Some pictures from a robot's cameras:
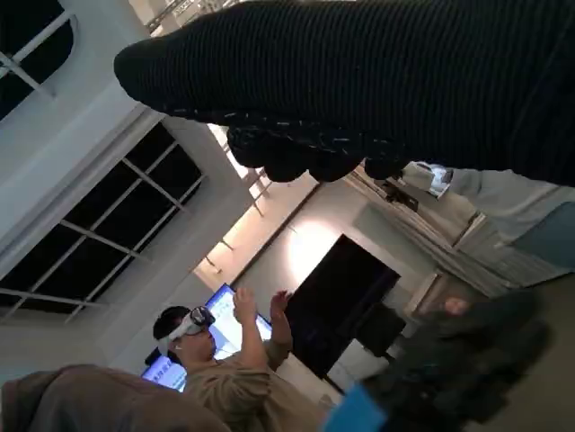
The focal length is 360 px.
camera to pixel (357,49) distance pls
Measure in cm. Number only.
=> 6.1
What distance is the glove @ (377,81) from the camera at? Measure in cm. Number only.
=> 6.1
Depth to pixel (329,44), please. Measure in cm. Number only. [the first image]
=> 6.2
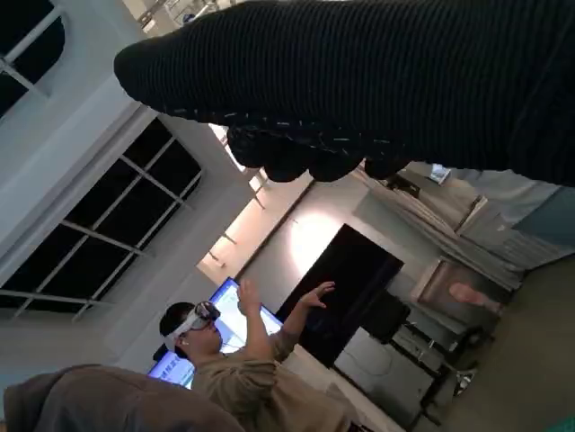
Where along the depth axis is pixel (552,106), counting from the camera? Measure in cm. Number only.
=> 5.0
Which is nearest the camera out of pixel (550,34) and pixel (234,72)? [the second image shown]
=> pixel (550,34)
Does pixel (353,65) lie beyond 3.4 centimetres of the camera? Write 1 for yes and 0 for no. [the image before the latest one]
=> 1
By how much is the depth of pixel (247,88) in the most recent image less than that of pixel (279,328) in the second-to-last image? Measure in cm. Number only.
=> 116.2
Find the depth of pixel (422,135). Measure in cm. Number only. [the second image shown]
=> 6.2
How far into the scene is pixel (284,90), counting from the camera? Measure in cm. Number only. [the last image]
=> 6.9
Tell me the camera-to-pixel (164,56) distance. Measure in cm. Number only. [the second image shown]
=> 7.9
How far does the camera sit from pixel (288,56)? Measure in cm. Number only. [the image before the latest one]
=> 6.5
